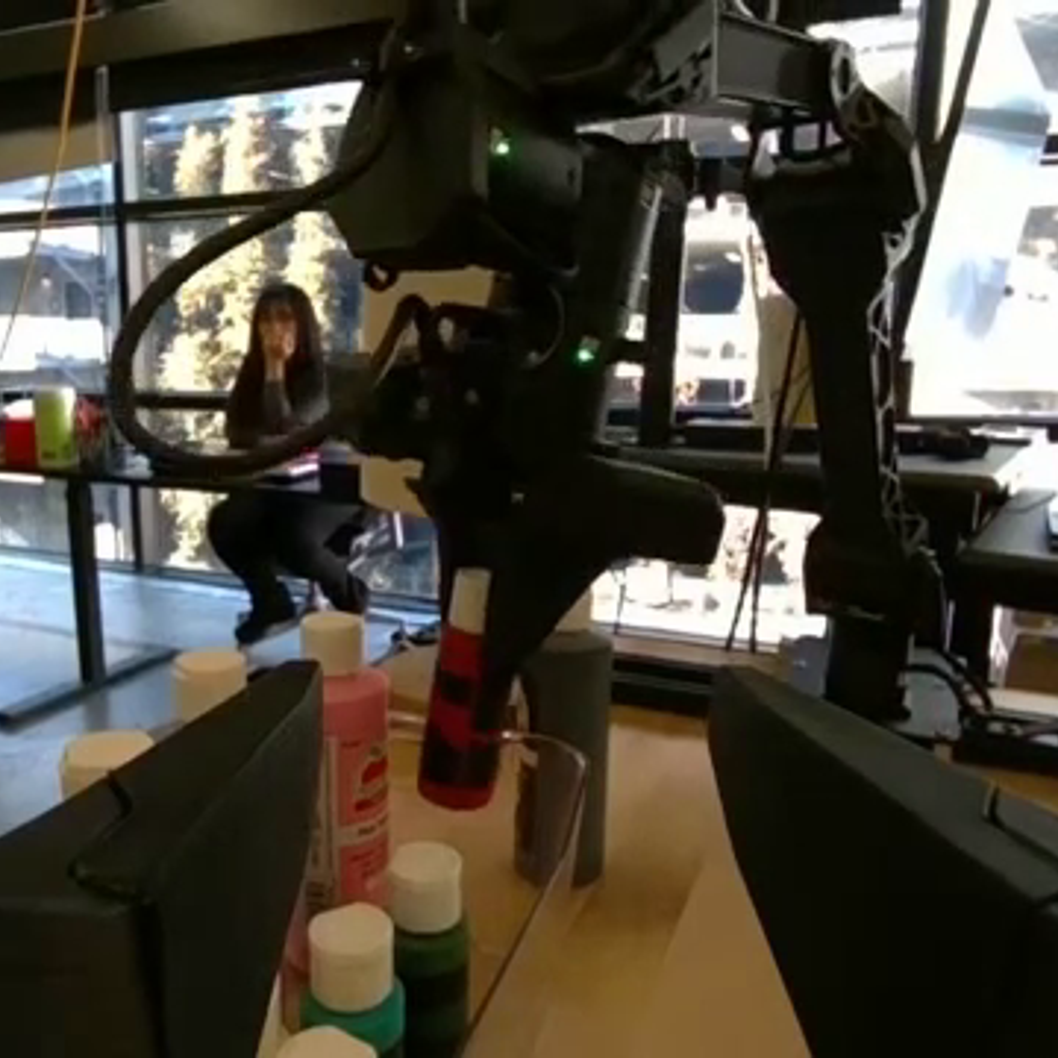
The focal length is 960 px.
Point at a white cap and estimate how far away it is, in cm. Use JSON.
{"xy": [348, 936], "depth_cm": 30.1}
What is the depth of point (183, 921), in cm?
6.4
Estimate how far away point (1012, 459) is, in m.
1.130
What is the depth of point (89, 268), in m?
4.104
